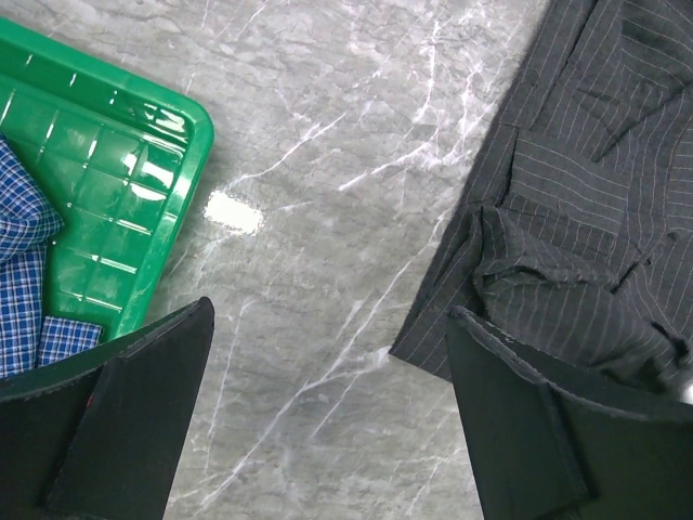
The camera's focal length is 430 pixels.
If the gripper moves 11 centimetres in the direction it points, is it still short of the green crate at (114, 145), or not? yes
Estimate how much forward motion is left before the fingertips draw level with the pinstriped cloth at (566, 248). 14.6 centimetres
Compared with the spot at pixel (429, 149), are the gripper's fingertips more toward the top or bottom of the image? bottom
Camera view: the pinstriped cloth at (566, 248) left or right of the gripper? right
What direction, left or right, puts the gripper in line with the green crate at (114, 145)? left
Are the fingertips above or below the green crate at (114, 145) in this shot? below
